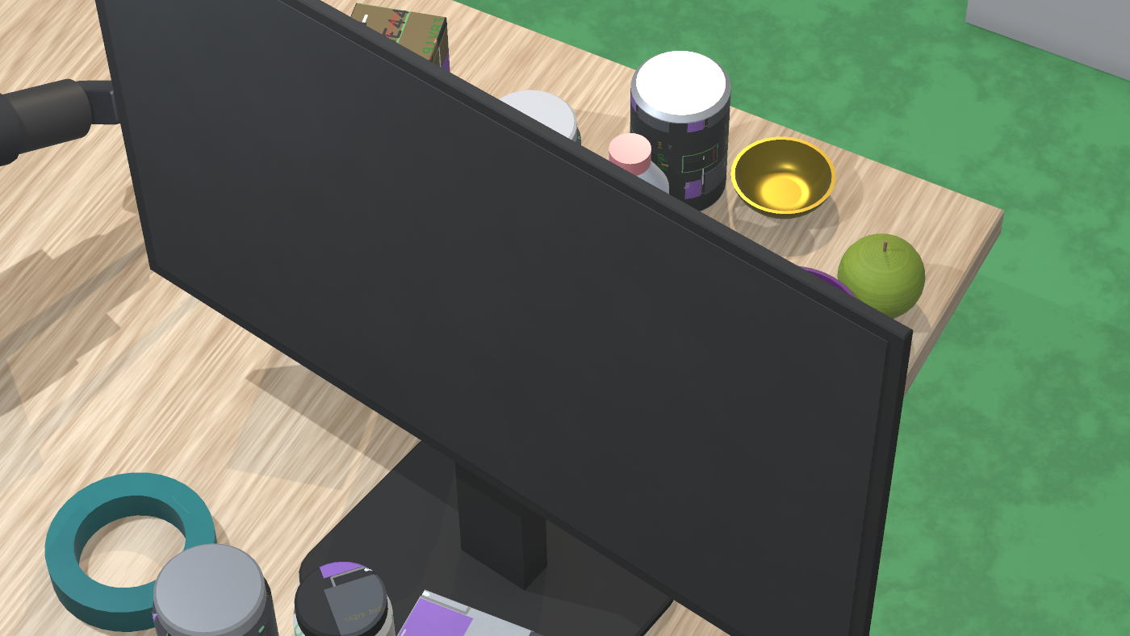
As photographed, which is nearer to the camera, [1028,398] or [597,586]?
[597,586]

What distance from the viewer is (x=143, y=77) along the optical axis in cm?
163.2

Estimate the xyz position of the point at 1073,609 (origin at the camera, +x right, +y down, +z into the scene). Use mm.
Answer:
(547, 314, 2831)

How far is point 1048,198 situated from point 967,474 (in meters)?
0.44

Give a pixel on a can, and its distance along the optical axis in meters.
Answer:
(684, 122), 1.919 meters

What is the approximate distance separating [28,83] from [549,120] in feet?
1.56

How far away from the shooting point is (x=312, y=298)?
5.502 ft

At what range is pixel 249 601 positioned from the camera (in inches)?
63.64

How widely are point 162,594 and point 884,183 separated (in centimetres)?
69.2

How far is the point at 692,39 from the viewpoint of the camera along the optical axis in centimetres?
338.7

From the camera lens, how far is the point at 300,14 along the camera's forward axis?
146.6 centimetres

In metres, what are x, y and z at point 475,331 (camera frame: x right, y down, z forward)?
(-0.053, 0.008, 1.570)

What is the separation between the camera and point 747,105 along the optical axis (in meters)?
3.31

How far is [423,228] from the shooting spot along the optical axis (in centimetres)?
153.1

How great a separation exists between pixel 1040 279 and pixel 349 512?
1497 millimetres

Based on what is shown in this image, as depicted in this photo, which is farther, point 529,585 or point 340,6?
point 340,6

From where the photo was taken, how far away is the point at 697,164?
1.96 metres

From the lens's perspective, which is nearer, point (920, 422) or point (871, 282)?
point (871, 282)
